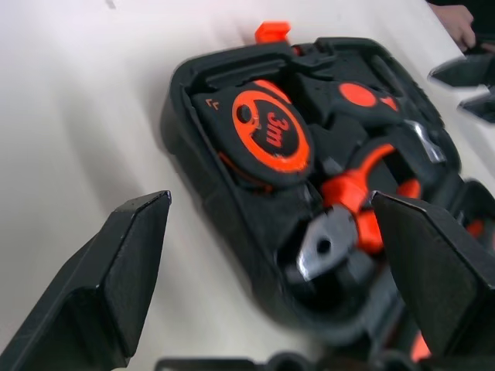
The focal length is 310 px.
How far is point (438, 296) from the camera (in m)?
0.07
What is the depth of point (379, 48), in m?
0.27
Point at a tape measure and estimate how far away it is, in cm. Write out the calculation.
Position in the image: (253, 124)
Opposite edges: (235, 86), (285, 186)
Span in pixels = √((285 − 235)² + (186 − 86)²) = 112 px
Physical span ≈ 5.8 cm
Depth = focal length × physical span / span in pixels = 310 × 5.8 / 112 = 16.1 cm
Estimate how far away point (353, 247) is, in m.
0.16
